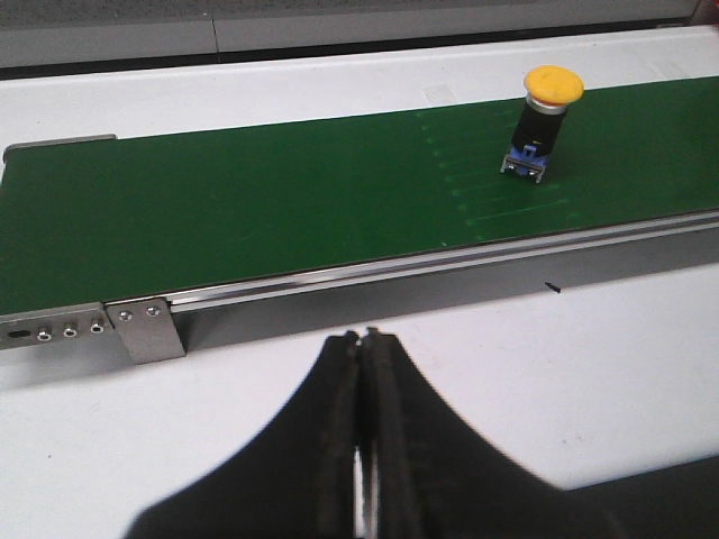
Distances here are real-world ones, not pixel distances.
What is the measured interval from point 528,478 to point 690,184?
414 millimetres

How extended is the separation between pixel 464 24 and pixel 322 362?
614 mm

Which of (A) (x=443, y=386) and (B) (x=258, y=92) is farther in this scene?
(B) (x=258, y=92)

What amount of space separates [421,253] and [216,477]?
30.0 cm

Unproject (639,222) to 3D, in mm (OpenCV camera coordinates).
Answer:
(194, -15, 386)

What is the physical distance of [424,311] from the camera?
0.41 metres

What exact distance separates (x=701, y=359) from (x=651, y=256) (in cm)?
9.4

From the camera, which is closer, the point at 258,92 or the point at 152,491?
the point at 152,491

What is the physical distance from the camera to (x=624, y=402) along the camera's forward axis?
0.37 meters

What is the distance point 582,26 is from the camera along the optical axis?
67.8cm

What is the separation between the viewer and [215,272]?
0.34 m

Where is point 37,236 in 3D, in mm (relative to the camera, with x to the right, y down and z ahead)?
(-206, -5, 354)

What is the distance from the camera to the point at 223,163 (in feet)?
1.33

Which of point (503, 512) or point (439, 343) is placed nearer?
point (503, 512)

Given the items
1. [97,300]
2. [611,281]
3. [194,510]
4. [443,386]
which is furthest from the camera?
[611,281]

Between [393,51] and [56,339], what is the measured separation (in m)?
0.47

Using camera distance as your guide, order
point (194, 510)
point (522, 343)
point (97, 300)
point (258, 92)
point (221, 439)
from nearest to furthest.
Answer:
point (194, 510) < point (97, 300) < point (221, 439) < point (522, 343) < point (258, 92)

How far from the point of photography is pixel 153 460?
33.6 cm

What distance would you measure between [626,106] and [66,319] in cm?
44.9

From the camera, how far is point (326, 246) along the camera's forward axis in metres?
0.36

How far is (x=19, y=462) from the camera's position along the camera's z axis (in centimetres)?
33.1

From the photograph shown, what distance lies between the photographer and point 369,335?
0.389 feet

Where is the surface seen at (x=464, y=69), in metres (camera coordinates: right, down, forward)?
(0.117, -0.197, 0.621)
